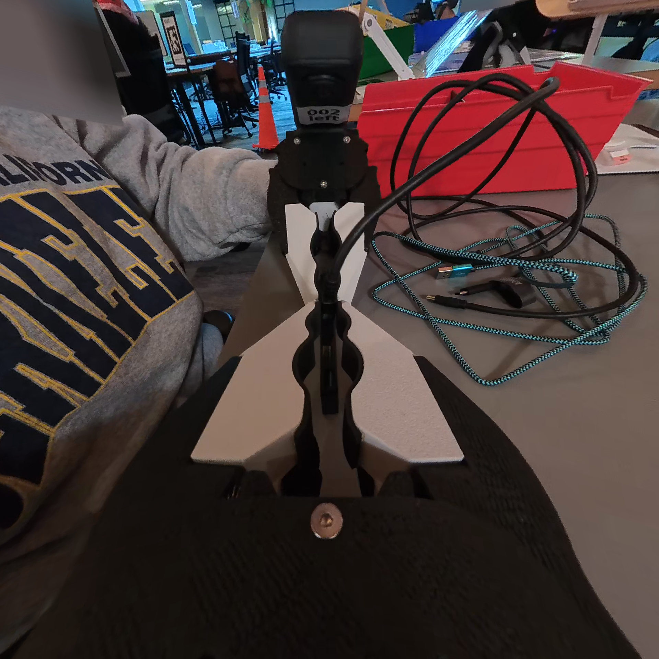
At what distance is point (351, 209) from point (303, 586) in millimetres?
227

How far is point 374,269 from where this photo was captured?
0.282 m

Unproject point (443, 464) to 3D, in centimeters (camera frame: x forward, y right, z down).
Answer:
(6.4, 2.6, 3.1)

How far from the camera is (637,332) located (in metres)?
0.198

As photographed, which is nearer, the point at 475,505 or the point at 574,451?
the point at 475,505

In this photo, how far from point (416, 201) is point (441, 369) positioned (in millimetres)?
276

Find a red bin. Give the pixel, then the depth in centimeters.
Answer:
(496,168), 30.9 centimeters

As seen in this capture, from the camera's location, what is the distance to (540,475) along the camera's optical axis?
0.145 metres

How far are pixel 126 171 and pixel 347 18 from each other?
309 millimetres

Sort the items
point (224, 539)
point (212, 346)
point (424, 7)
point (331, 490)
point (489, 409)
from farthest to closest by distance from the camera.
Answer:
point (424, 7), point (212, 346), point (489, 409), point (331, 490), point (224, 539)

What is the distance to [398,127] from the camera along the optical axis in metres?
0.314

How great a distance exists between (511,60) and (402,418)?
0.957 meters

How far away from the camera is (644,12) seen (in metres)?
1.727

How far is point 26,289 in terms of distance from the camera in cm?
20.5

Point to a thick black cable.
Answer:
(446, 167)

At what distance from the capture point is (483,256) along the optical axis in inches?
9.58

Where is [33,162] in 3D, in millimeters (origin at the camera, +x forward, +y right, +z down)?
(246, -264, -149)

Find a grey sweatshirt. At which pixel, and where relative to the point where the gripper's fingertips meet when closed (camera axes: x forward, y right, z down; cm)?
(89, 285), offset (9.4, -21.4, -2.6)

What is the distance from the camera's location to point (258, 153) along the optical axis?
10.698 ft

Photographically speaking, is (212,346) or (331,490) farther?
(212,346)
